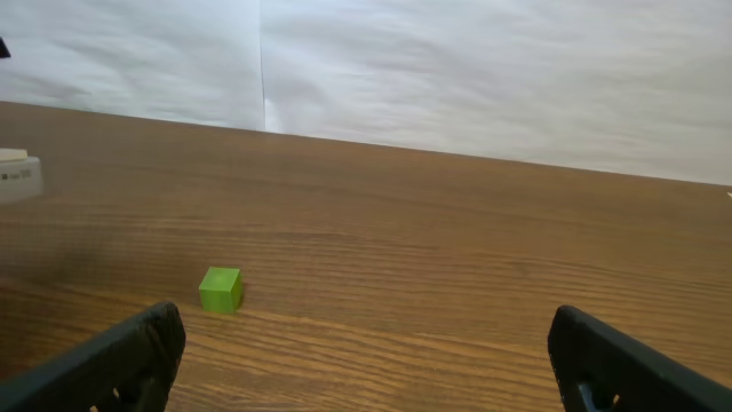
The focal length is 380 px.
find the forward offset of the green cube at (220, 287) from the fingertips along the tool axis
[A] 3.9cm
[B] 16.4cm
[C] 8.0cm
B
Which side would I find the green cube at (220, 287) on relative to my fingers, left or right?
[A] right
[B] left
B
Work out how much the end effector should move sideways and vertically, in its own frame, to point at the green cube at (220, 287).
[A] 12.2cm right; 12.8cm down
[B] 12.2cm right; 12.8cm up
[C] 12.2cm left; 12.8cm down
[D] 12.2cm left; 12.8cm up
C
